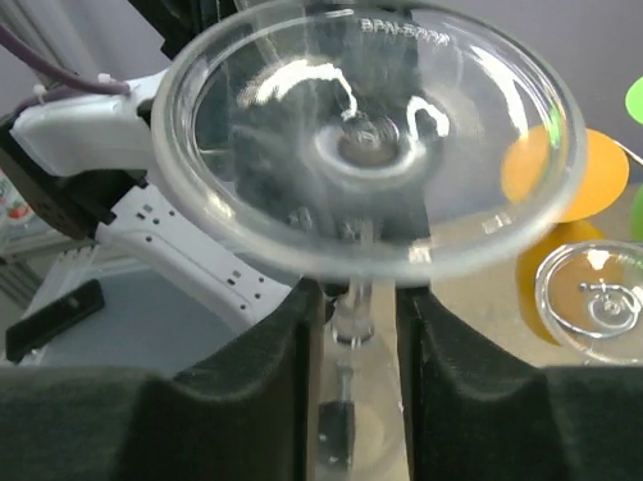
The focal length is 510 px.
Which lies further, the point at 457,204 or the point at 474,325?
the point at 474,325

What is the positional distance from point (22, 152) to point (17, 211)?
912 mm

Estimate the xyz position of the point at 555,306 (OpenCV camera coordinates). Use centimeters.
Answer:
(11.0, 3.1, 22.8)

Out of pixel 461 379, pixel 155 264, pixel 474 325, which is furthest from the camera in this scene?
pixel 474 325

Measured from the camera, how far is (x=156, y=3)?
0.734ft

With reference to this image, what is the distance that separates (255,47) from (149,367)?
727 mm

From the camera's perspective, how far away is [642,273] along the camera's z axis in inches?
8.73

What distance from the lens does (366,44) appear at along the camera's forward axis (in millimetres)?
99

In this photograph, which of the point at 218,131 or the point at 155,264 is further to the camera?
the point at 155,264

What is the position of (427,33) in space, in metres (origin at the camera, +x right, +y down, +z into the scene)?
(0.021, -0.041, 0.098)

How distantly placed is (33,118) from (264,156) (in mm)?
374

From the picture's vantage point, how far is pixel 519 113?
8.8cm

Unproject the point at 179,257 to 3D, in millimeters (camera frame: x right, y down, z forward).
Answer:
(-131, 16, 481)

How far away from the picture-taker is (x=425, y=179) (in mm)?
88

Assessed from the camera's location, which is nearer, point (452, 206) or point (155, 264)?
point (452, 206)

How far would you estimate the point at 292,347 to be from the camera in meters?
0.090

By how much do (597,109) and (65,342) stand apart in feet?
2.897

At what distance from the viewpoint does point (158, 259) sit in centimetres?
47.9

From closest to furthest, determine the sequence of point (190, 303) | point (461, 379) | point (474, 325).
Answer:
point (461, 379), point (474, 325), point (190, 303)

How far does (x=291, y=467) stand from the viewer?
0.084 m

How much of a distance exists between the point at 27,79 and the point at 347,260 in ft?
3.139

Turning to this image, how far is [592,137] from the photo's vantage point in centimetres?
29.1

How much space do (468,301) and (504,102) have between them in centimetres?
58.5
